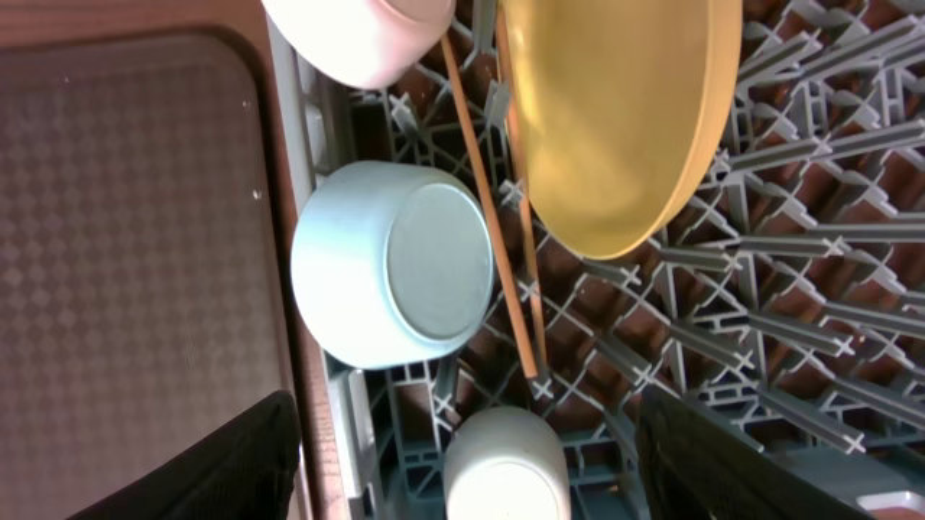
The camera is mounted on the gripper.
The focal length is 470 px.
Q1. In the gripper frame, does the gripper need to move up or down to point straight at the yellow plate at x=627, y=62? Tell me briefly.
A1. You'd move up.

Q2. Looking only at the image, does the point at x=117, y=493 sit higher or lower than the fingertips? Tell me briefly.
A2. In the image, the point at x=117, y=493 appears lower than the fingertips.

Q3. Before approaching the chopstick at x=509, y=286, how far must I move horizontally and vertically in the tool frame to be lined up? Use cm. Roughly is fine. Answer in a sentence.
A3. The gripper should go 3 cm to the right and 5 cm down.

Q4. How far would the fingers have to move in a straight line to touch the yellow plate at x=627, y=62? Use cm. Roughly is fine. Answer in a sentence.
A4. The separation between the fingertips and the yellow plate at x=627, y=62 measures 18 cm.

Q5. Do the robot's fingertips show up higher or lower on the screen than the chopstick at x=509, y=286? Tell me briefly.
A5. The robot's fingertips are lower in the frame.

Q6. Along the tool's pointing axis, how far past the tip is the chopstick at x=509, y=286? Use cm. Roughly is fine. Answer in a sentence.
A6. The fingertips would draw even with the chopstick at x=509, y=286 after a forward move of 15 cm.

